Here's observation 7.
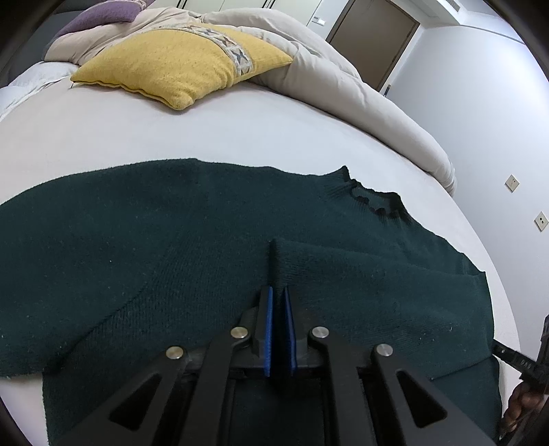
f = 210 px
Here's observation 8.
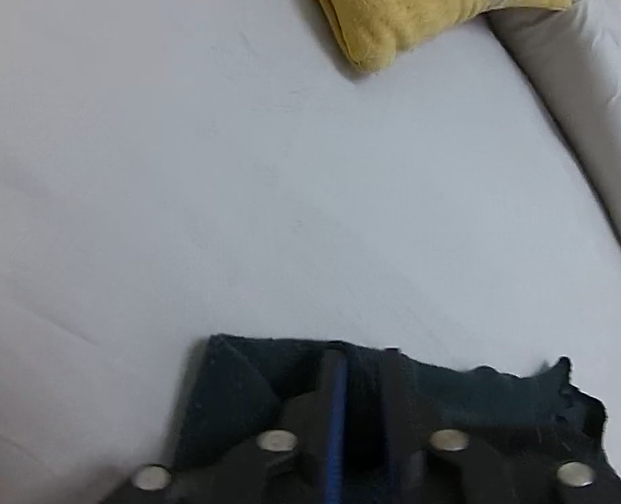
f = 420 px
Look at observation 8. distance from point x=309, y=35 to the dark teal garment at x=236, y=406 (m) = 0.18
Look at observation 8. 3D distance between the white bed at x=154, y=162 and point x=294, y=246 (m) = 0.06
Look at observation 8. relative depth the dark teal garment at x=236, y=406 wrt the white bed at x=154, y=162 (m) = -0.02
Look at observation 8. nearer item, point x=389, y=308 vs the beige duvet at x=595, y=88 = point x=389, y=308
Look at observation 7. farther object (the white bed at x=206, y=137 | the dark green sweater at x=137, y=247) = white bed
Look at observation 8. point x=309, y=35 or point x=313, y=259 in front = point x=313, y=259
